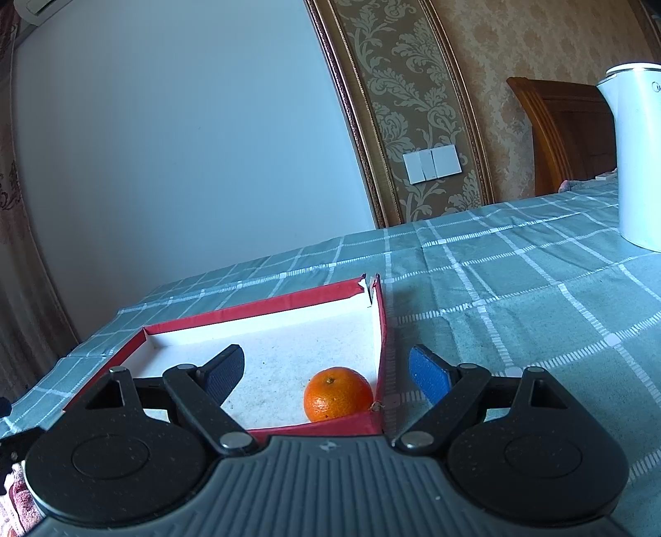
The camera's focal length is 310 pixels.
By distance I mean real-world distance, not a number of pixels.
The estimated distance from the spot at <284, 103> to the spot at <342, 424> is 34.2 in.
From the viewpoint of this photo, the spot at <62, 272> is 33.9 in away.
From the spot at <536, 501> to the spot at <574, 163> it is 46.5 in.
